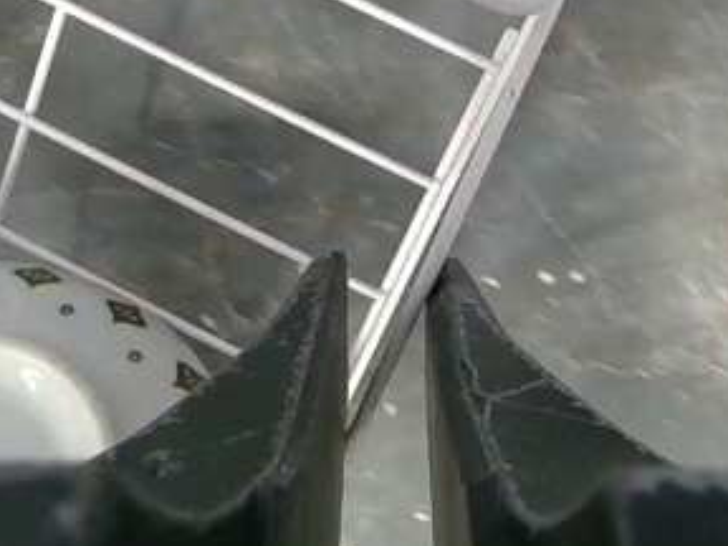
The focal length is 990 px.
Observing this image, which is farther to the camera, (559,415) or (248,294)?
(248,294)

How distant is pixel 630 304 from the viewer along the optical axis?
0.24 m

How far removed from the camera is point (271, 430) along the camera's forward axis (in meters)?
0.09

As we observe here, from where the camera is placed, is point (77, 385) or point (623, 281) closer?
point (77, 385)

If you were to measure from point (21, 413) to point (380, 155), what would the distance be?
0.371 ft

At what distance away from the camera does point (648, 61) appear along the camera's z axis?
0.22 m

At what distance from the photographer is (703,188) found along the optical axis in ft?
0.74

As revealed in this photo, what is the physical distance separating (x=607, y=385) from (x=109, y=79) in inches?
5.78

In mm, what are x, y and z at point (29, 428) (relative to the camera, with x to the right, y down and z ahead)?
(-51, 23, 155)

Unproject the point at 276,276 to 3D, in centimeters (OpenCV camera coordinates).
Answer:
(-2.2, 0.1, 25.8)

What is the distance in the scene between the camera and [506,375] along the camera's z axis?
10.0 centimetres

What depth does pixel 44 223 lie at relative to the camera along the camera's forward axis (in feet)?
0.88

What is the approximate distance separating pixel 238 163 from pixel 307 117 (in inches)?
0.86

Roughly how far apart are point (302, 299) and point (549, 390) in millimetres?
40

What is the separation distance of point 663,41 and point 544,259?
0.06 m

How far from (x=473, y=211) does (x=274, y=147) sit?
0.05 meters

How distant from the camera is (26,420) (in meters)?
0.15

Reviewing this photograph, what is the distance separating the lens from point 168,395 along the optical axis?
0.17 m

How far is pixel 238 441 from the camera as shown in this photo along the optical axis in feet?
0.28

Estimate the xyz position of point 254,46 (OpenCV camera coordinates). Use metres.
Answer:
(-0.027, -0.055, 0.237)

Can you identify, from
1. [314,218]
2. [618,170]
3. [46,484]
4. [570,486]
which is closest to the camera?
[46,484]

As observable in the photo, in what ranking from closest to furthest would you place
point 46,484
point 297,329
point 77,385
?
1. point 46,484
2. point 297,329
3. point 77,385
